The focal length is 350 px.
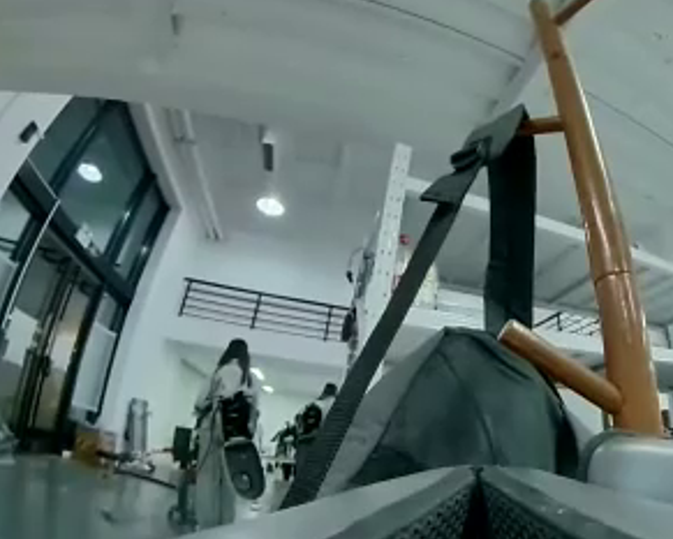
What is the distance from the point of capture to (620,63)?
121.2cm

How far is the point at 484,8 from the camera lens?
1297 mm

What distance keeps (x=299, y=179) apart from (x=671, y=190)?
16.183 feet

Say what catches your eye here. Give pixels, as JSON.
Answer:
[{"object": "backpack", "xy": [438, 405]}]

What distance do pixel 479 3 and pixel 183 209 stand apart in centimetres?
608.5

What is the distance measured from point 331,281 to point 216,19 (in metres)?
5.83

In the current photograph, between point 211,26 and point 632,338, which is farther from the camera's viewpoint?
point 211,26

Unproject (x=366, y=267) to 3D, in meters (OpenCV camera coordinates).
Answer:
(0.122, -0.010, 1.478)

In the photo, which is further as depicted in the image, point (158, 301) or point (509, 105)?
point (158, 301)

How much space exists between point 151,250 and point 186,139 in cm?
216.9

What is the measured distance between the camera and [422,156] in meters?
2.16

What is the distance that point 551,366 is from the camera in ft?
0.57

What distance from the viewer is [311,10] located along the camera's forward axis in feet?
5.08

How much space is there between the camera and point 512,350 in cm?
18.7

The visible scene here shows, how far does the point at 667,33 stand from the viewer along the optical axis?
975mm

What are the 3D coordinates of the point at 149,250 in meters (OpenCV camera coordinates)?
(-3.220, -0.340, 6.202)

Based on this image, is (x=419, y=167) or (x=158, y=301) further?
(x=158, y=301)

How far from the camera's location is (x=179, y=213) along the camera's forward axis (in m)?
6.48
